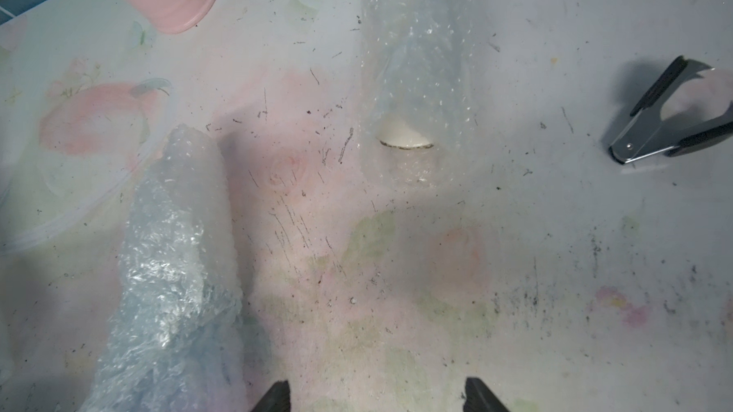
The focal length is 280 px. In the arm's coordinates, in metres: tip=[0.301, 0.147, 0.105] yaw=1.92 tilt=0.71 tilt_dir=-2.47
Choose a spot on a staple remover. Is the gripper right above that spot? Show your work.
Staple remover: at (681, 115)
Going straight down, the gripper lands at: (408, 344)
Error right in the image: about 0.171 m
Error up in the image: about 0.134 m
Image right, in the arm's axes = (cos(yaw), sin(yaw)) = (cos(1.92), sin(1.92)) = (-0.342, 0.940)
Image up, in the arm's axes = (-sin(yaw), cos(yaw)) = (-0.940, -0.342)
Move = error right * image right + error up * image up = 0.171 * (-0.342, 0.940) + 0.134 * (-0.940, -0.342) = (-0.184, 0.115) m
Target = tip + move = (0.301, 0.147) + (-0.184, 0.115) = (0.117, 0.262) m
Length of the move = sqrt((-0.184)^2 + 0.115^2) = 0.217 m
Lined up (within 0.02 m)? 0.217 >= 0.02, so no
